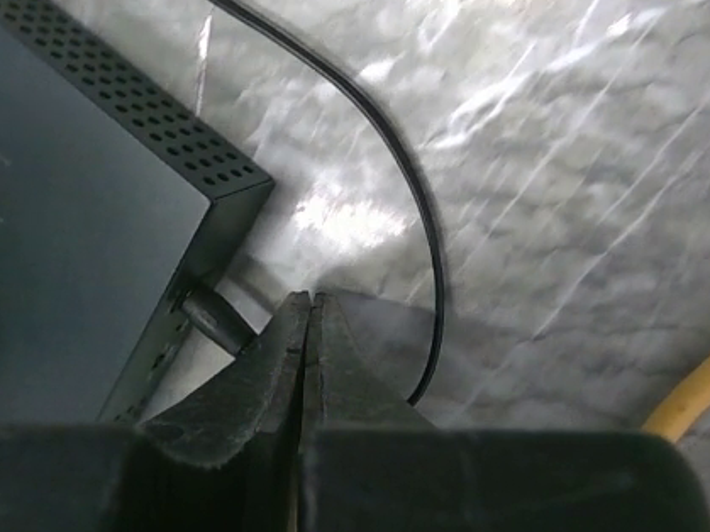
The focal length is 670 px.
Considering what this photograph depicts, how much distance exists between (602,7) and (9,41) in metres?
0.117

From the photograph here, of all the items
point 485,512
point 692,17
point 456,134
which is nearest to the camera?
point 485,512

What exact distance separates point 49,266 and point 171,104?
0.045m

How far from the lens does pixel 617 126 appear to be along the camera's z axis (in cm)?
11.8

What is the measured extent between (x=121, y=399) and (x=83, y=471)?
13.6 cm

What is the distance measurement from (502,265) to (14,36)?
0.111m

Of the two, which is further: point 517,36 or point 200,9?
point 200,9

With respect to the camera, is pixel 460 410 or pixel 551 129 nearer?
pixel 551 129

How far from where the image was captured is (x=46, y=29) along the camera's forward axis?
0.471ft

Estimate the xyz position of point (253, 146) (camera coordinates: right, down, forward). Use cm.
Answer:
(-2.3, -2.7, 14.8)

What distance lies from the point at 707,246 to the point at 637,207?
1.3cm

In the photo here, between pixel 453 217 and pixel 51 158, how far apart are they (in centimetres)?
8.5

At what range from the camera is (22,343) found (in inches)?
6.20

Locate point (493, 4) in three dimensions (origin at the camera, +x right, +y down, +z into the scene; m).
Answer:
(0.025, -0.048, 0.120)

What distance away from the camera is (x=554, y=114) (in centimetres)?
12.2

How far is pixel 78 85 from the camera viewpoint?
133mm

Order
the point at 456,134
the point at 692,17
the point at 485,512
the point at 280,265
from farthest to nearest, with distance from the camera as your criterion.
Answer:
the point at 280,265 → the point at 456,134 → the point at 692,17 → the point at 485,512

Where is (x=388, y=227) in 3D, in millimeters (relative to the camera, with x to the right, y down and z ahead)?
(7, -8, 141)

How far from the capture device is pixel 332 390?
0.091m

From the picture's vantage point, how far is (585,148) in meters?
0.121

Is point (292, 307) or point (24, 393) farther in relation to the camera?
point (24, 393)

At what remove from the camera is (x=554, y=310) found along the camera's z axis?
0.132m

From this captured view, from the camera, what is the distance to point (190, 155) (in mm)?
135
